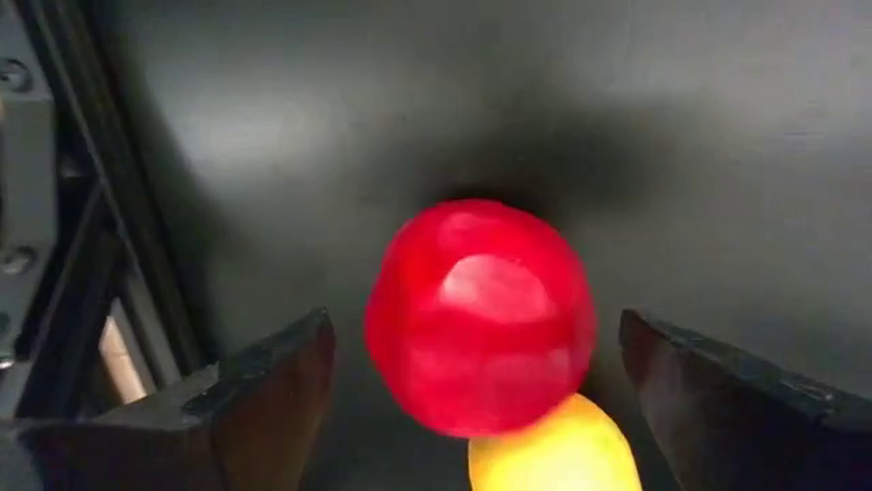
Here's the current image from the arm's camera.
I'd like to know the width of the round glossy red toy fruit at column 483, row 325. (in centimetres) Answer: 6.3 cm, roughly.
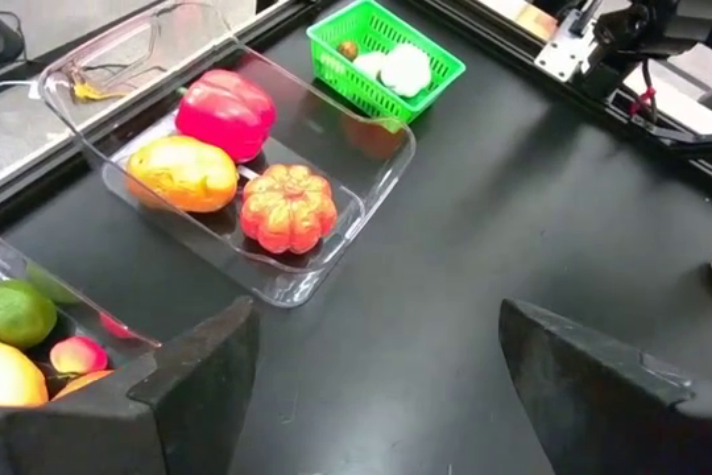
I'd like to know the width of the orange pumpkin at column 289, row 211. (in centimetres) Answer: 7.8 cm, roughly.
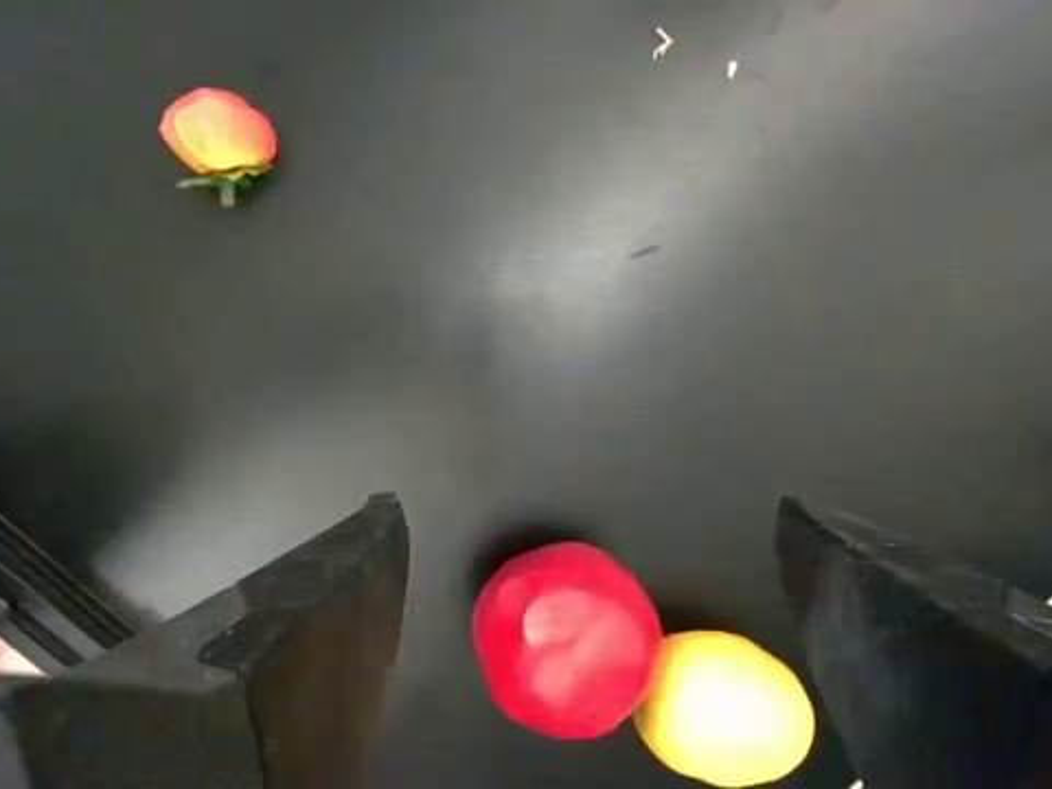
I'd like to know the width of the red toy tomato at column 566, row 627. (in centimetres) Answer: 6.6 cm, roughly.
